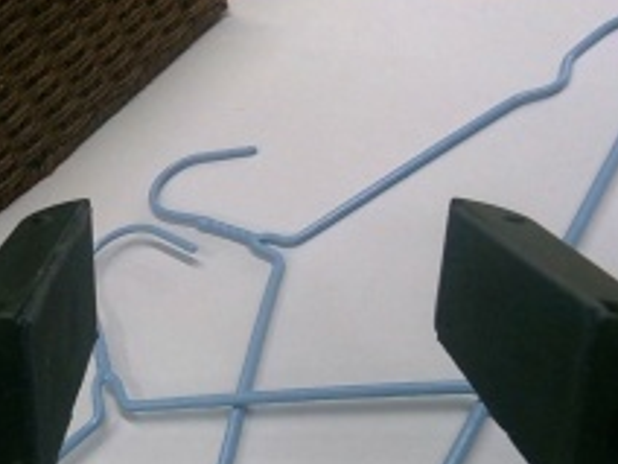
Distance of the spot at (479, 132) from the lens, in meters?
Maybe 0.305 meters.

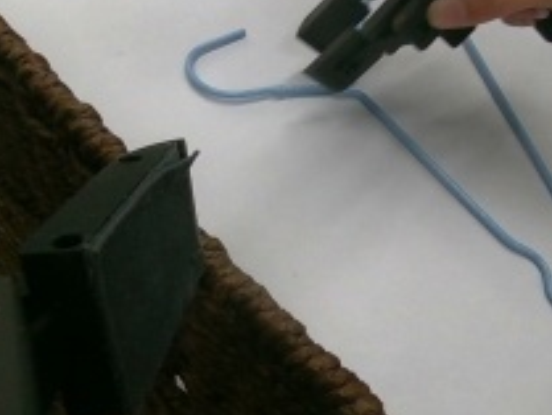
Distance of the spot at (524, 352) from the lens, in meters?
Maybe 0.261 meters.

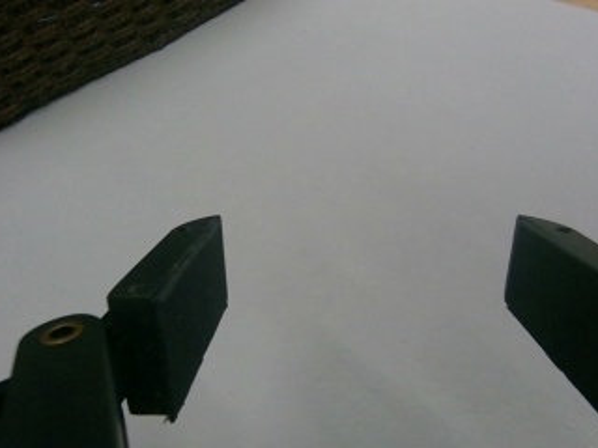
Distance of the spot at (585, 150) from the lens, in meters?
Maybe 0.221 meters.

